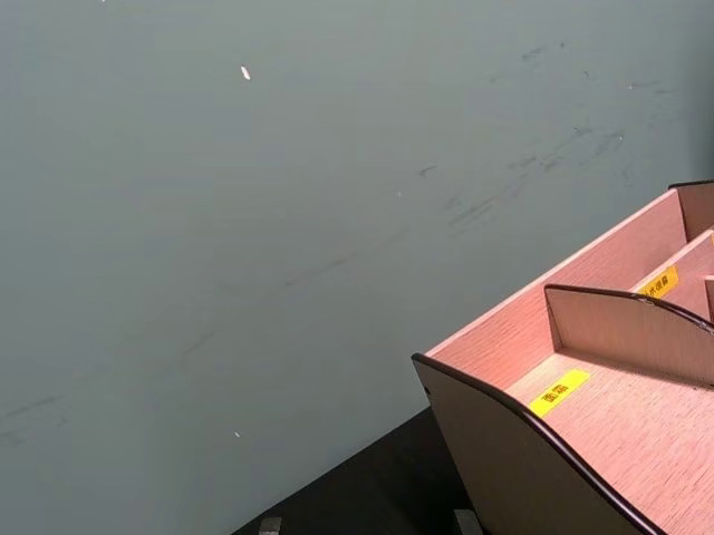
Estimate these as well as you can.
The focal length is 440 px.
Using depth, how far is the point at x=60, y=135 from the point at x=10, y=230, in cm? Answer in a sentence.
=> The distance is about 8.1 centimeters.
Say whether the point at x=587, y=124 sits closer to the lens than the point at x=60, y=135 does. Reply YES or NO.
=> NO
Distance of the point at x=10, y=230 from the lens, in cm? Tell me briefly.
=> 32.5 centimeters or so.
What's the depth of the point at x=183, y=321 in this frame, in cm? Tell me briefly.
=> 38.0 centimeters from the camera.
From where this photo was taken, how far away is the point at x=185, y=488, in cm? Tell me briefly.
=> Depth: 41.5 centimeters.
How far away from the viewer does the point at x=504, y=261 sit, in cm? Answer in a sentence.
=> It's about 46.1 centimeters away.
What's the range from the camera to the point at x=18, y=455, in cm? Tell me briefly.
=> Looks like 36.6 centimeters.
